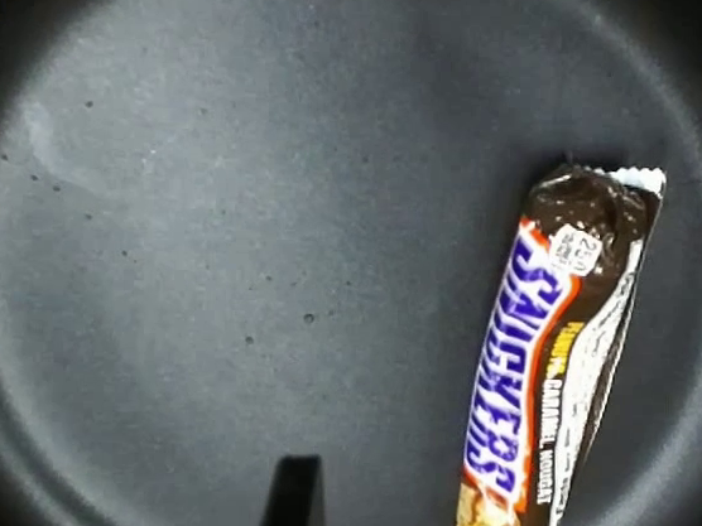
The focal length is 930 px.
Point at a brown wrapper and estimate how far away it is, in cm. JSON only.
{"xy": [561, 314], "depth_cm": 24.4}
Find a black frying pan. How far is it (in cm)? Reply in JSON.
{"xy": [152, 163], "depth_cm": 25.4}
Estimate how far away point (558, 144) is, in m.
0.252
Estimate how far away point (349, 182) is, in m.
0.258
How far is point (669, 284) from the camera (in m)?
0.271
